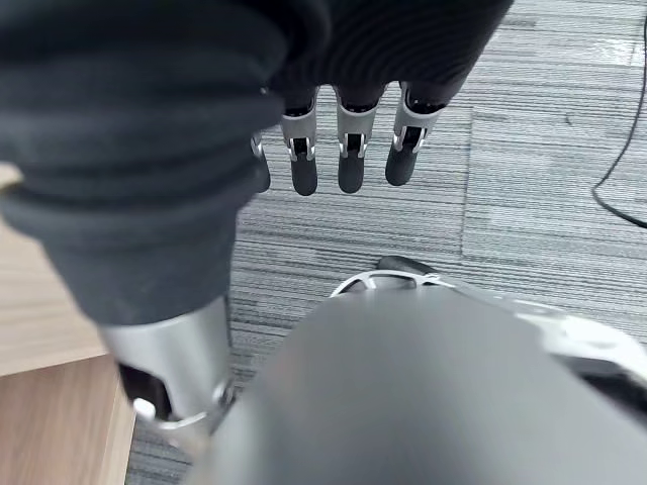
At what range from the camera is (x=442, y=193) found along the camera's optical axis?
1.964 feet

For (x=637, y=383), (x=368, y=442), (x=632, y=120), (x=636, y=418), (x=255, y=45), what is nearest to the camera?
(x=255, y=45)

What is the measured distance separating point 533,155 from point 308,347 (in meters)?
0.684

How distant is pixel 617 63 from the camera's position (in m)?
0.586

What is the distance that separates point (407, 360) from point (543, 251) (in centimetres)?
61.6

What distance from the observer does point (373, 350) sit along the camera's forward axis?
0.291 feet

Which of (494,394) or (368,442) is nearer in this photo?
(368,442)

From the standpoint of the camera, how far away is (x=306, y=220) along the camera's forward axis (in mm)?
627

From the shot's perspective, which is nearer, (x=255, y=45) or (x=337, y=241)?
(x=255, y=45)

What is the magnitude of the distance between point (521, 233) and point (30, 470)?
1.016m

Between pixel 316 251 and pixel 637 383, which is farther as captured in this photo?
pixel 316 251

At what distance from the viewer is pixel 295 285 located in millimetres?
612

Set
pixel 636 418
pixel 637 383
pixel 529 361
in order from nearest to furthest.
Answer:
pixel 529 361
pixel 636 418
pixel 637 383

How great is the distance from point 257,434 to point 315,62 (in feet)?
0.284

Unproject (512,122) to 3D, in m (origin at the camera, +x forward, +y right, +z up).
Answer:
(0.599, 0.384, 0.256)

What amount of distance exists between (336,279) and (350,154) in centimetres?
45.0

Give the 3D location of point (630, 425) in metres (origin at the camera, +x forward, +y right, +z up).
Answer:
(0.093, 0.098, -0.054)

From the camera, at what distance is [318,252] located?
0.615m

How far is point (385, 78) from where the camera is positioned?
66mm

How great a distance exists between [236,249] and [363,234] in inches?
10.35

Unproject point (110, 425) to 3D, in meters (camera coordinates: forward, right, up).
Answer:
(0.564, -0.374, -0.316)

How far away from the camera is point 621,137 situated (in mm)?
568

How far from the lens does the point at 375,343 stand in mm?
92
